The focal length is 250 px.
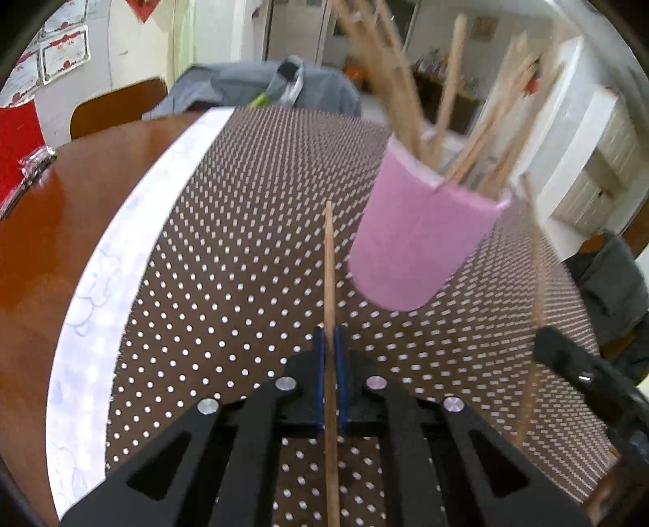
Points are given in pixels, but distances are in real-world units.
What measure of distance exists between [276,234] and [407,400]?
162 mm

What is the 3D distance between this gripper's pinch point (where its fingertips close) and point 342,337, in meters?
0.021

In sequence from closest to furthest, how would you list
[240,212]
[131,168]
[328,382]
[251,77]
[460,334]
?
[328,382] → [460,334] → [240,212] → [131,168] → [251,77]

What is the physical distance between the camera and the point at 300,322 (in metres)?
0.158

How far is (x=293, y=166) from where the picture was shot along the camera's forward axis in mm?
265

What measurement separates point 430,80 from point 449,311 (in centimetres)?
413.8

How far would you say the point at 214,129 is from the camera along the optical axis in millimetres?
305

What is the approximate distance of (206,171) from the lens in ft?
0.783

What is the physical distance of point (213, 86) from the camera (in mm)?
405

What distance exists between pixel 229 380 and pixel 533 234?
0.445 meters

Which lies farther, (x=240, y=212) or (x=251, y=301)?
(x=240, y=212)

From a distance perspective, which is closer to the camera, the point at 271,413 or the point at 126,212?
the point at 271,413

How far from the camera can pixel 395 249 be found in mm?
134

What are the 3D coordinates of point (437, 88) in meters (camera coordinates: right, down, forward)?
(1.561, -2.582, 2.559)

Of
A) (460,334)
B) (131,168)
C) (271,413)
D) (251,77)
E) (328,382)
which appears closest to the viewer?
(271,413)

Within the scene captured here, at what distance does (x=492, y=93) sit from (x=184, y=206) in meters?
3.799

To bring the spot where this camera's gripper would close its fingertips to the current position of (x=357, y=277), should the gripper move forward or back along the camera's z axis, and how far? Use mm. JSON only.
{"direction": "forward", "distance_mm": 48}

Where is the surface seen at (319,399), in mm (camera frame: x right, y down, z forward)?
(-2, 43, 76)

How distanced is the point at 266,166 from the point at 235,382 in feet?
0.736

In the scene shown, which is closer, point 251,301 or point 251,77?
point 251,301

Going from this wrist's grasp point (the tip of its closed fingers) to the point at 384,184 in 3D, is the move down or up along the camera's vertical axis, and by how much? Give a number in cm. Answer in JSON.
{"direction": "up", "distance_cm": 8.1}

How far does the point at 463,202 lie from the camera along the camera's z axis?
92mm

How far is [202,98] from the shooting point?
1.282 ft

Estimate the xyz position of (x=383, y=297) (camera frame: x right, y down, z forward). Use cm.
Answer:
(3.9, 1.8, 16.6)

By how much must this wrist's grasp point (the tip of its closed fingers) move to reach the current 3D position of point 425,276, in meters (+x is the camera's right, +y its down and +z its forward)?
(0.058, -0.032, 0.006)

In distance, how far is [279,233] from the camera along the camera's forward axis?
0.199m

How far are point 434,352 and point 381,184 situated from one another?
0.389 ft
